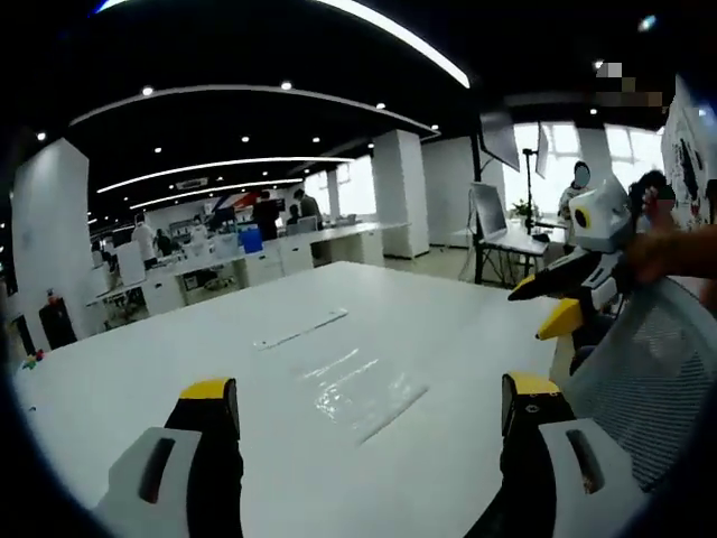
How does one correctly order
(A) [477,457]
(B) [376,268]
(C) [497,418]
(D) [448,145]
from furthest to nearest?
1. (D) [448,145]
2. (B) [376,268]
3. (C) [497,418]
4. (A) [477,457]

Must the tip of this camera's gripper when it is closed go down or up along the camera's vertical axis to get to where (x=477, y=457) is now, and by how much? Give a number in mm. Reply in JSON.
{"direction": "down", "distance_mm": 206}

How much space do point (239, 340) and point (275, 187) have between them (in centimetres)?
643.6

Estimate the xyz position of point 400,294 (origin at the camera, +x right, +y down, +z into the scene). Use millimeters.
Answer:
(127, 88, 852)

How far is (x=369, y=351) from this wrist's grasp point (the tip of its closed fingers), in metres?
0.426

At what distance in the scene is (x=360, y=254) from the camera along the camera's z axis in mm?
3638

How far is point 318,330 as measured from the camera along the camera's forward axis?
0.650m

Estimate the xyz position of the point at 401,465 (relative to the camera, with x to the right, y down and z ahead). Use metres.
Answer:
(0.049, 0.262, 0.236)

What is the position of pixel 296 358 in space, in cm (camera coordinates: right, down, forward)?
(-16.2, 20.7, 51.7)

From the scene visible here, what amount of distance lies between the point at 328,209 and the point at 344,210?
0.437 m

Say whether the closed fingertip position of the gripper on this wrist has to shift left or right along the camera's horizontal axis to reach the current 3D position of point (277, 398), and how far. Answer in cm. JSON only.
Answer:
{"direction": "left", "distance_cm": 16.5}

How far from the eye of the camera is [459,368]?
0.423 m

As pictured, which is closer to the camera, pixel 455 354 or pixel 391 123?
pixel 455 354

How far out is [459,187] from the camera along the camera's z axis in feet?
14.984

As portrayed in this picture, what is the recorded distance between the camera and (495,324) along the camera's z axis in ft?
1.822

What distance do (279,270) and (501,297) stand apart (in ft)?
7.764

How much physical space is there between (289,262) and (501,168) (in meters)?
4.051

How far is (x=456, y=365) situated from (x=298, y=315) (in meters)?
0.523

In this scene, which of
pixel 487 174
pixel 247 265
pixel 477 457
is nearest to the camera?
pixel 477 457

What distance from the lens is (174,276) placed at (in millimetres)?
1763

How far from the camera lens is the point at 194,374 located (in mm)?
430

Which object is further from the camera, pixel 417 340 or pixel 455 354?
pixel 417 340

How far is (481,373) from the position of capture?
0.393 metres

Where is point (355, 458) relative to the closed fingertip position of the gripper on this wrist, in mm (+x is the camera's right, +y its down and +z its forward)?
(-11, 213, 131)

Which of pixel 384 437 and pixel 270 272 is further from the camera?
pixel 270 272

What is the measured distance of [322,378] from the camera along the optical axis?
17.45 inches

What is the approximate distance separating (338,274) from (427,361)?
802 millimetres
